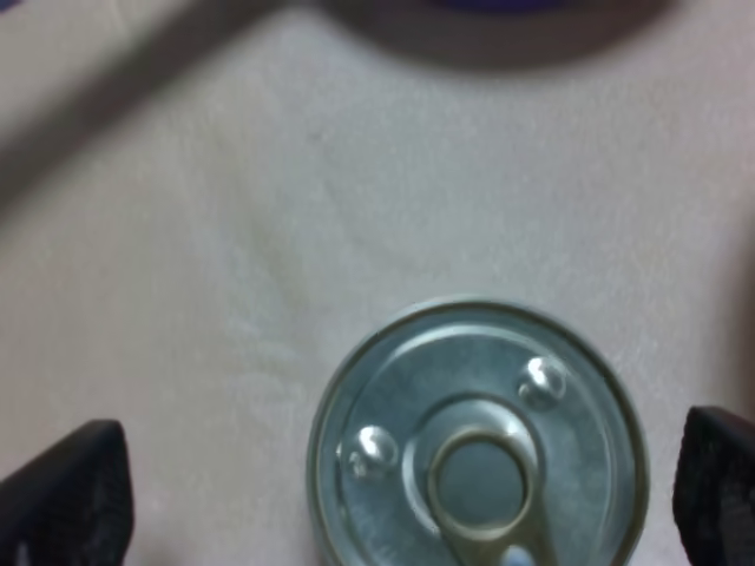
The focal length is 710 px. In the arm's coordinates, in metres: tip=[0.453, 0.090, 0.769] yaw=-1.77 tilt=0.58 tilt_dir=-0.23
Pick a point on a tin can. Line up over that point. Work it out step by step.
Tin can: pixel (478, 438)
Where the gripper would land: (398, 464)
Gap right in the image ≈ 0.016 m
Gap up in the image ≈ 0.004 m
Image right, in the arm's axes = (cos(yaw), sin(yaw)) = (cos(-1.77), sin(-1.77)) = (-0.198, -0.980)
Image up, in the arm's axes = (-sin(yaw), cos(yaw)) = (0.980, -0.198)
Move = gap right · image right + gap up · image up = 0.016 · (-0.198, -0.980) + 0.004 · (0.980, -0.198) = (0.001, -0.016) m
New position = tip + move = (0.453, 0.090) + (0.001, -0.016) = (0.454, 0.074) m
Distance to move = √(0.001² + (-0.016)²) = 0.016 m
Lined up before moving (within 0.02 m)? 0.016 < 0.02, so yes
